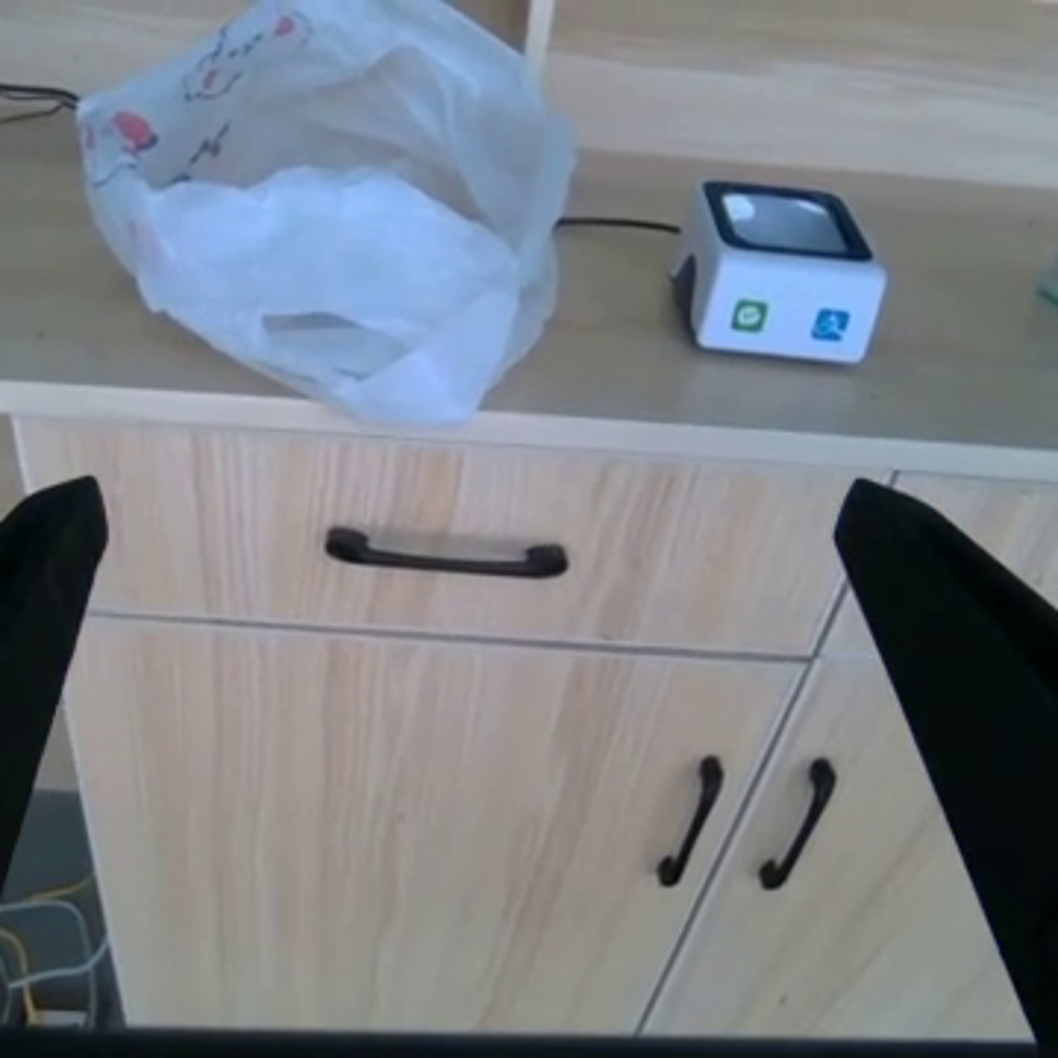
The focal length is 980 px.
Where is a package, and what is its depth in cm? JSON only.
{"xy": [398, 263], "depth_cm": 43.0}
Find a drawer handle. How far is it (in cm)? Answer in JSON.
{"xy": [345, 545], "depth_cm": 51.6}
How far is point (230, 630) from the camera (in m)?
0.567
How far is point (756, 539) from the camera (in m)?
0.527
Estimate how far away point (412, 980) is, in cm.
80.2
